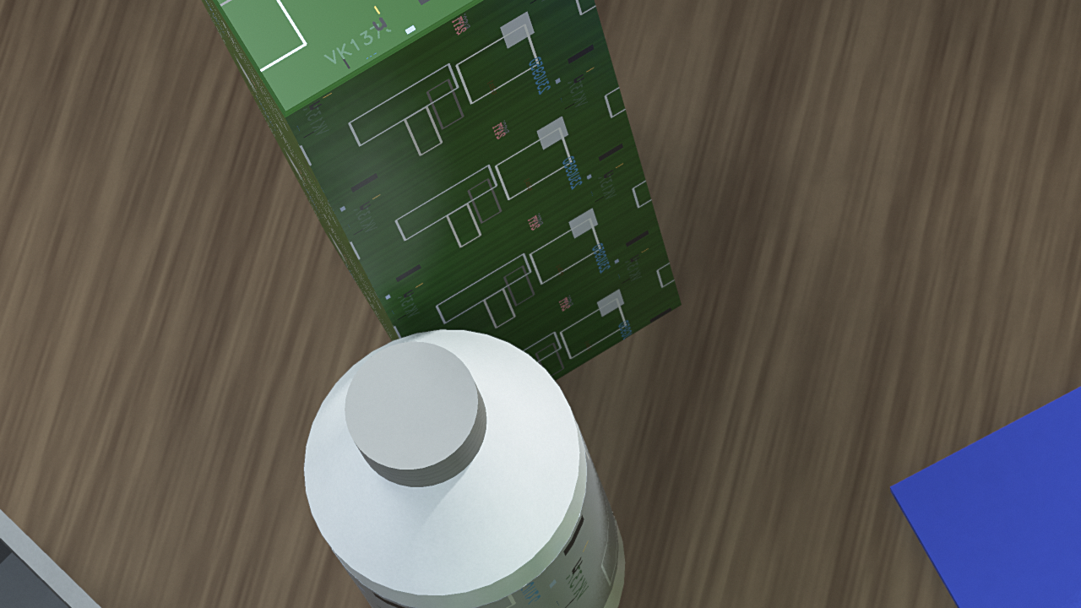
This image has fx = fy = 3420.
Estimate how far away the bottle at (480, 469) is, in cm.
81.4
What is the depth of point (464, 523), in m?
0.774
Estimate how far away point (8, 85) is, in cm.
94.9
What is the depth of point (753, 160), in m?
0.910
